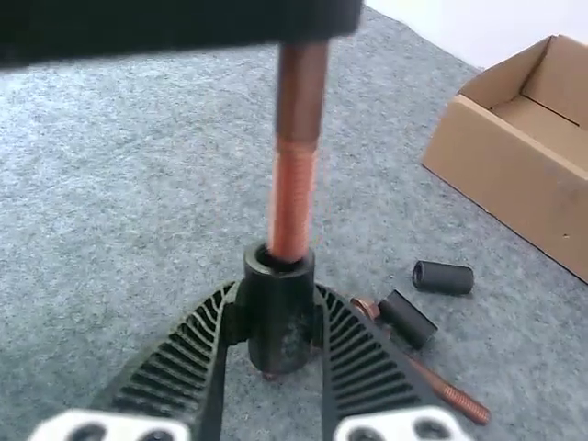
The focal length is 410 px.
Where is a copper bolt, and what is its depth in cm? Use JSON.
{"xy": [303, 63], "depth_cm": 8.4}
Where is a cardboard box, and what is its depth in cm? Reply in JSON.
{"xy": [509, 142], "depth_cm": 28.3}
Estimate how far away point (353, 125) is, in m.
0.367
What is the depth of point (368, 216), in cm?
30.4
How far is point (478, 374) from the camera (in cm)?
24.1
